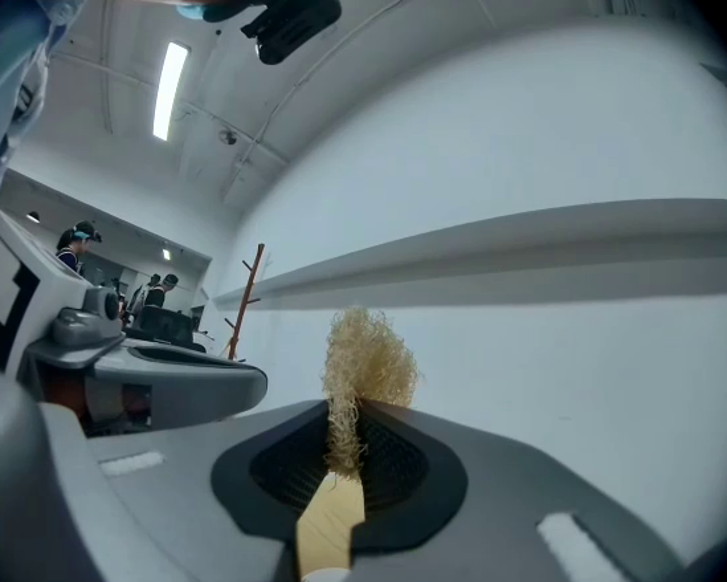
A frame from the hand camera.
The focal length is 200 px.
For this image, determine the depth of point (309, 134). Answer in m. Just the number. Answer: 1.67
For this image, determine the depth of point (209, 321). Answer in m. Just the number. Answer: 2.43
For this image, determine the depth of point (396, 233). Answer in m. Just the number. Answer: 0.56
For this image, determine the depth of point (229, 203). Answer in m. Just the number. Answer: 2.77
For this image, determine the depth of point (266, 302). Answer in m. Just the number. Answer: 1.34
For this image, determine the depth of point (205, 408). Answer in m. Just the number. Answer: 0.08
